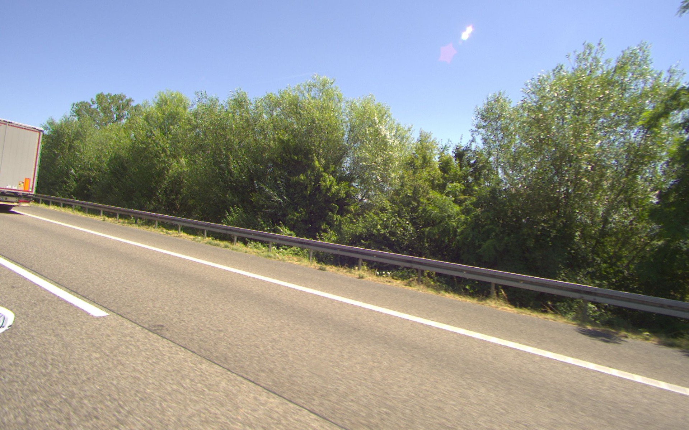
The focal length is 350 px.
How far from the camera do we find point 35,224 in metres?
13.2

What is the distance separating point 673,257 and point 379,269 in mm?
9072

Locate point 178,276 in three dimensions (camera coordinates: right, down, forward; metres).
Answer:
(-3.43, 1.02, 7.25)

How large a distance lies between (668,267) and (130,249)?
51.7ft

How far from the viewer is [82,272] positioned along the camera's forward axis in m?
6.51

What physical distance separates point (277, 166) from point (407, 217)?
746 cm

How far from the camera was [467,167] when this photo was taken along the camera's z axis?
13937mm

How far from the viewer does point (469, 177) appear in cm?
1454

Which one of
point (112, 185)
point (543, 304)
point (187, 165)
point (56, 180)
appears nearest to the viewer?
point (543, 304)

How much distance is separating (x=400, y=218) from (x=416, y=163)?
2901 millimetres

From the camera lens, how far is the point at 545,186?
11.3m

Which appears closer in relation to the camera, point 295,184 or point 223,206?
point 295,184

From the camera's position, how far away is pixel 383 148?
46.1 feet

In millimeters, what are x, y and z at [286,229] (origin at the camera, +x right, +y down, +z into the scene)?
(-2752, 204, 16396)

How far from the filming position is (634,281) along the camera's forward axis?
12.3 meters

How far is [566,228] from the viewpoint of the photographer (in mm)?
11239

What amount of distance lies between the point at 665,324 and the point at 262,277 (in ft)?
38.9

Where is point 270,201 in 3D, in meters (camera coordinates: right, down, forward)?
(-3.81, -1.13, 17.84)

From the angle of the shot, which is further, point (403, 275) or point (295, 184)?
point (295, 184)

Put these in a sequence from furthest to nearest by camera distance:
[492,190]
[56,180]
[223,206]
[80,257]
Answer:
1. [56,180]
2. [223,206]
3. [492,190]
4. [80,257]

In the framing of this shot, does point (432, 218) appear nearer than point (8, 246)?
No

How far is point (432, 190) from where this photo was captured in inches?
545

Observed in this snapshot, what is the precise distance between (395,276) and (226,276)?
6.18 m
